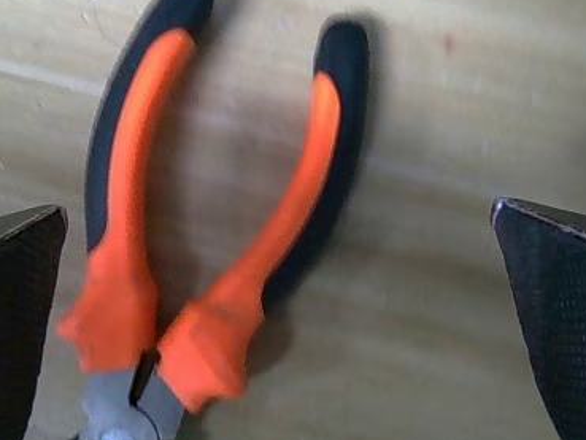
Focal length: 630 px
Question: Estimate the true distance between the surface at x=345, y=92 and the surface at x=121, y=296.
1: 6.6 centimeters 2: 15.8 centimeters 3: 10.2 centimeters
Answer: 1

Question: Estimate the real-world distance between the surface at x=231, y=129 and the surface at x=262, y=397.
1: 3.3 centimeters 2: 6.5 centimeters 3: 1.6 centimeters
Answer: 2

Question: How far apart, point to point, are the surface at x=293, y=399 and the surface at x=453, y=118?
1: 7.8 centimeters 2: 3.6 centimeters
Answer: 1

